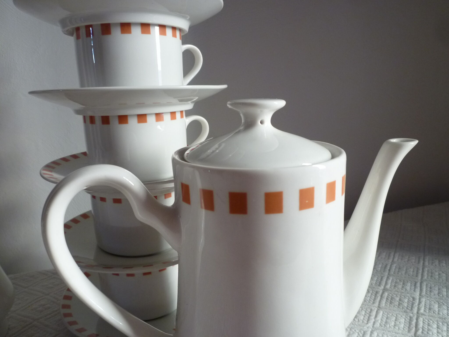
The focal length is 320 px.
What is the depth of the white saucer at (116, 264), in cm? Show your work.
Opposite edges: (66, 221), (167, 267)
Real size ≈ 10.0 cm
Size in pixels = √((167 − 66)² + (267 − 221)²) = 111 px
Distance from the camera = focal length × real size ÷ size in pixels = 320 × 10.0 ÷ 111 = 28.8 cm
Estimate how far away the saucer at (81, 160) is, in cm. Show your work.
Opposite edges: (50, 161), (172, 187)
Real size ≈ 10.9 cm
Size in pixels = √((172 − 50)² + (187 − 161)²) = 125 px
Distance from the camera = focal length × real size ÷ size in pixels = 320 × 10.9 ÷ 125 = 27.9 cm
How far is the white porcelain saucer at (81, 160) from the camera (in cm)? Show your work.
Opposite edges: (49, 162), (170, 187)
Real size ≈ 10.8 cm
Size in pixels = √((170 − 49)² + (187 − 162)²) = 124 px
Distance from the camera = focal length × real size ÷ size in pixels = 320 × 10.8 ÷ 124 = 27.9 cm
